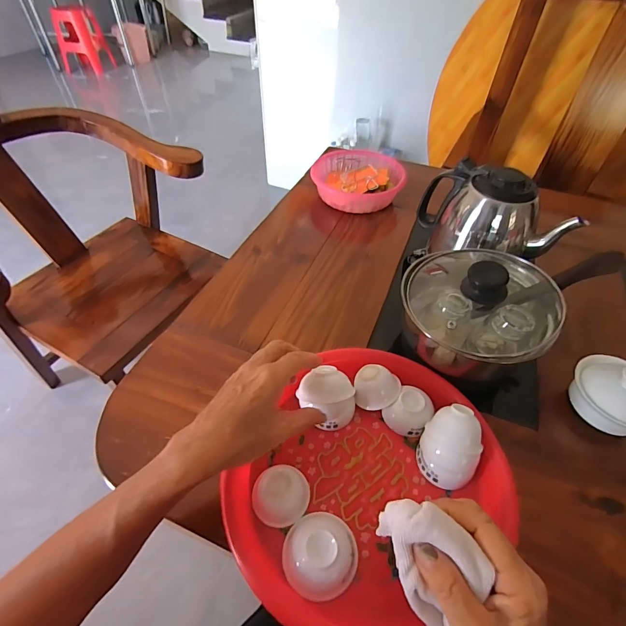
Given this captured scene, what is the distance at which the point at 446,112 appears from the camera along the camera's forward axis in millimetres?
1433

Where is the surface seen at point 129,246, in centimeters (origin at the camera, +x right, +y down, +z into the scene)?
(-57.2, -20.9, 112.3)

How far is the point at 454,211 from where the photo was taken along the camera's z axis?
49.8 cm

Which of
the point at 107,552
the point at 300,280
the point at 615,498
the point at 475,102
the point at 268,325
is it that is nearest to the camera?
the point at 107,552

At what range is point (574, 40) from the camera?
3.819 ft

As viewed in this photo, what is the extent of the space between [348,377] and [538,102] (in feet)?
4.681

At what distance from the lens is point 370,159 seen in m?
0.714

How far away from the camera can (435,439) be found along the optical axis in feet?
1.130

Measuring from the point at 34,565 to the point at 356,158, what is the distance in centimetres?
72.4

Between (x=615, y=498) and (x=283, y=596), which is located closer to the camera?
(x=283, y=596)

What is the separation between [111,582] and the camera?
263 mm

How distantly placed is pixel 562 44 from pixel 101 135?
1.462 meters

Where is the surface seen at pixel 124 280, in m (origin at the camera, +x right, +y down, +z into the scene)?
(-0.530, -0.092, 1.012)

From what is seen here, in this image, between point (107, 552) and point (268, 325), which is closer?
point (107, 552)

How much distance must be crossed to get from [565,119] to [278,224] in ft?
3.643

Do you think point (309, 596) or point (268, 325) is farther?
point (268, 325)

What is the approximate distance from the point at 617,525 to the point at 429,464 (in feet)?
0.563

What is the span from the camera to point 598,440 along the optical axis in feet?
1.236

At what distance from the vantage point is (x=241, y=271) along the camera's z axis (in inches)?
21.25

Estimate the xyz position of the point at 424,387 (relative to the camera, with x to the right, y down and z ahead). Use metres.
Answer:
(0.121, 0.080, 0.390)

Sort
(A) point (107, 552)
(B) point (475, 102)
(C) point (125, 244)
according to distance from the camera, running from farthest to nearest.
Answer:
(B) point (475, 102), (C) point (125, 244), (A) point (107, 552)

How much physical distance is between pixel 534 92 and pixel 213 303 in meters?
1.413

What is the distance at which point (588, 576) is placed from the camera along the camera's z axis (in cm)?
30.3
